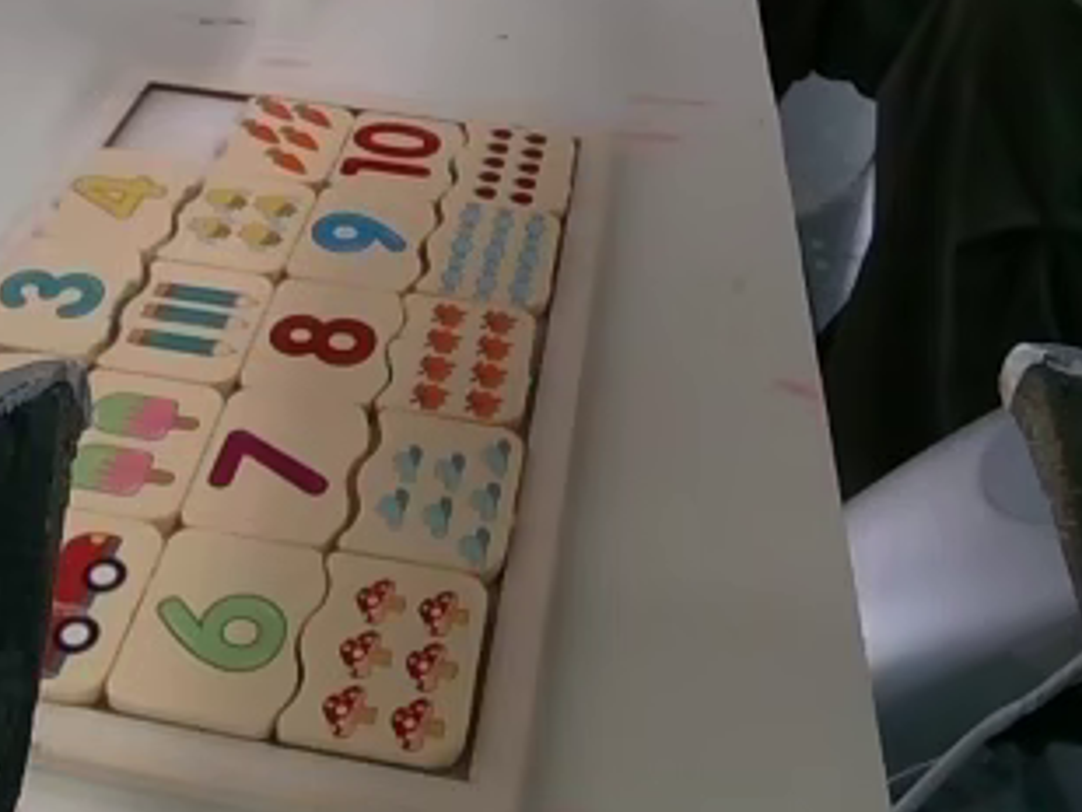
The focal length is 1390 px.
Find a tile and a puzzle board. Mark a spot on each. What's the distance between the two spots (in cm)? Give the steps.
Tile: at (208, 659), depth: about 21.6 cm
Puzzle board: at (327, 313), depth: about 28.7 cm
Gap across the image: about 5.3 cm
Depth gap = 28.7 - 21.6 = 7.1 cm
Total distance = sqrt(gap across the image^2 + depth gap^2) = sqrt(5.3^2 + 7.1^2) = 8.9 cm
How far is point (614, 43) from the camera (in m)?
0.40
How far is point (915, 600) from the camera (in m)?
0.46
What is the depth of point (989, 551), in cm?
44.8
